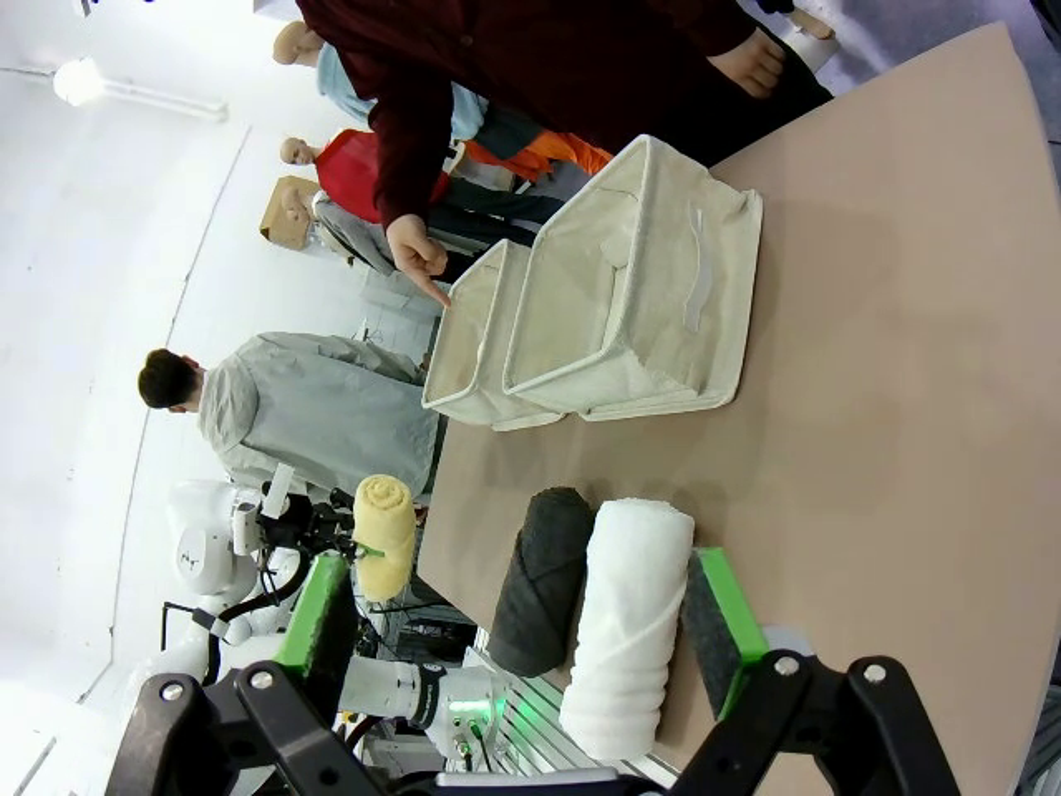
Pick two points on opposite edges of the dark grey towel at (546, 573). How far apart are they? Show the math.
Physical size ≈ 21.4 cm
Edges: (520, 675), (569, 487)
Size in pixels = sqrt((569 - 520)^2 + (675 - 487)^2) = 194 px
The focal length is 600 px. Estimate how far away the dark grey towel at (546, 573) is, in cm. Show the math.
Distance = focal length * physical size / size in pixels = 600 * 21.4 / 194 = 66.2 cm
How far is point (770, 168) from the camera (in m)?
0.534
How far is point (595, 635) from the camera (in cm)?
46.5
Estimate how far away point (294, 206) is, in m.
4.262
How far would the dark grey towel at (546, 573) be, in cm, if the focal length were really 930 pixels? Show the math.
Distance = focal length * physical size / size in pixels = 930 * 21.4 / 194 = 102.6 cm
